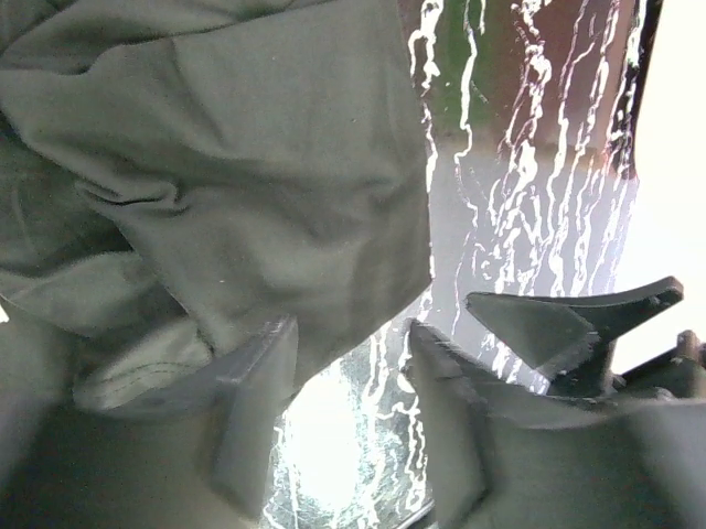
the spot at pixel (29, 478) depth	3.4 centimetres
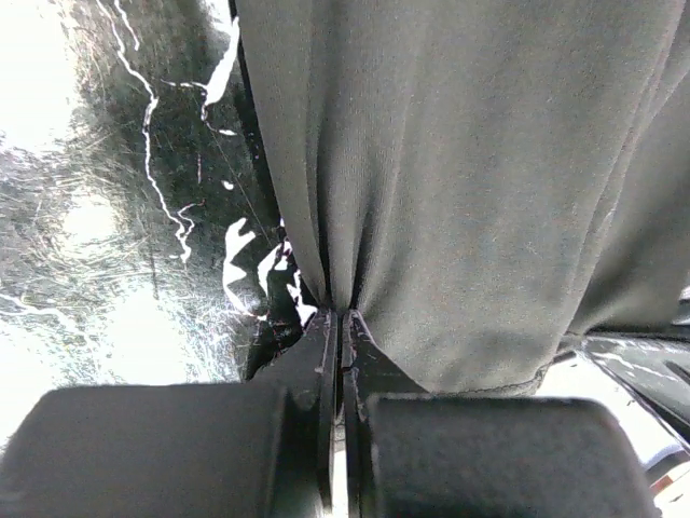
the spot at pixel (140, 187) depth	10.2 centimetres
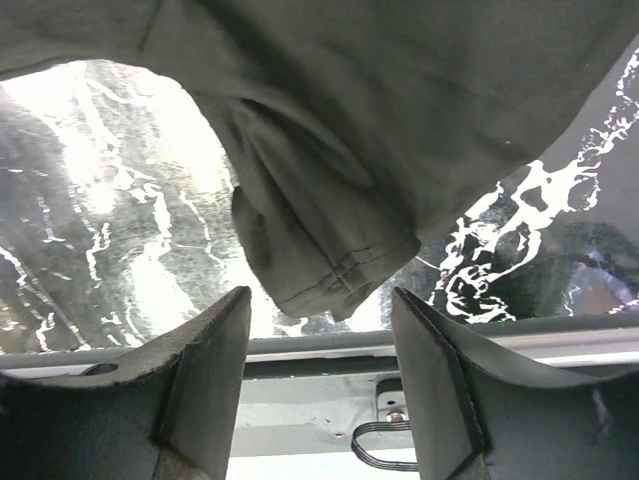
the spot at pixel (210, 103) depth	15.0 centimetres
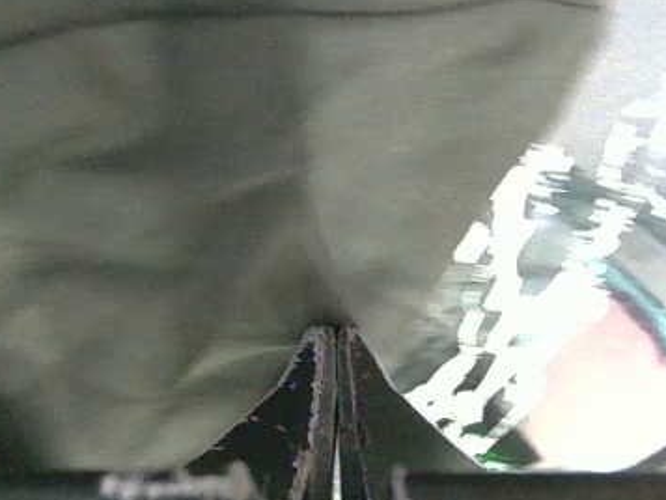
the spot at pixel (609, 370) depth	24.7 centimetres
